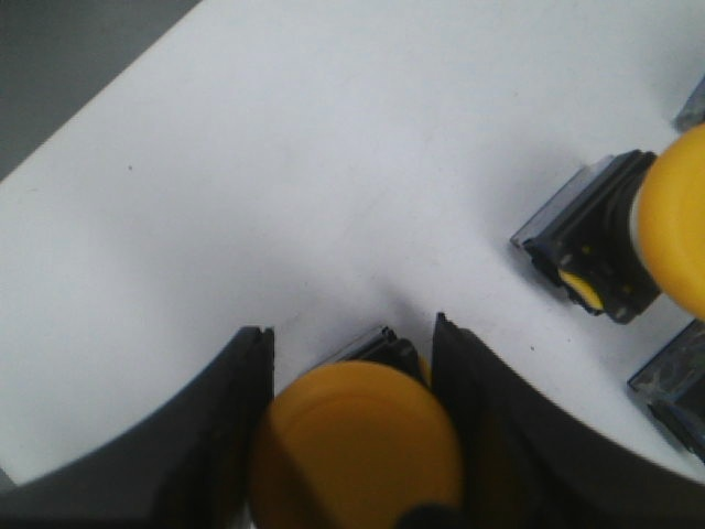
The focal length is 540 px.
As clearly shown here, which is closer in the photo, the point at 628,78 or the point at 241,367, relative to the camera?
the point at 241,367

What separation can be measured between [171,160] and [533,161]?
113 mm

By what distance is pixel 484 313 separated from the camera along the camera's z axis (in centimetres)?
16.8

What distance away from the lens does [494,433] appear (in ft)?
0.285

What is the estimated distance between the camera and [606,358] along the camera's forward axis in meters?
0.168

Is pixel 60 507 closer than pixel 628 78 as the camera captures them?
Yes

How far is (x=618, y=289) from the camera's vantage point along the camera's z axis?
0.431ft

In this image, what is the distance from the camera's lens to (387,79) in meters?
0.171

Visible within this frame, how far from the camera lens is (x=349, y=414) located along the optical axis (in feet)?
0.318

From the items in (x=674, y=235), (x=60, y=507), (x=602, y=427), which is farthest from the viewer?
(x=602, y=427)

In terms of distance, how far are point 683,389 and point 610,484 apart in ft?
0.328

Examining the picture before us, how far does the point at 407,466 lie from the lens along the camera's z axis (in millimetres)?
95

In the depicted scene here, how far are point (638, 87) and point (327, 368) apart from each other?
0.137m

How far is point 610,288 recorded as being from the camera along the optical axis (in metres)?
0.131

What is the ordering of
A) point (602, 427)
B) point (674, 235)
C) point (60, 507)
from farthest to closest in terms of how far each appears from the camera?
point (602, 427) > point (674, 235) > point (60, 507)

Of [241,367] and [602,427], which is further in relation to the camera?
[602,427]

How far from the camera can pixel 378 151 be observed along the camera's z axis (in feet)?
0.557

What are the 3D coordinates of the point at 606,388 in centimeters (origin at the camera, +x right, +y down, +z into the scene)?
(7.8, 4.6, 16.8)

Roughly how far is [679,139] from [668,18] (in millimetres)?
99

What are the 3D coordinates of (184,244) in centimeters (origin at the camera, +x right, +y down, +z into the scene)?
(-5.2, 0.1, 16.8)

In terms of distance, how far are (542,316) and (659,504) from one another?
0.359ft

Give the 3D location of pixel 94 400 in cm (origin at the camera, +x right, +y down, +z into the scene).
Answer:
(-7.9, 4.9, 16.5)
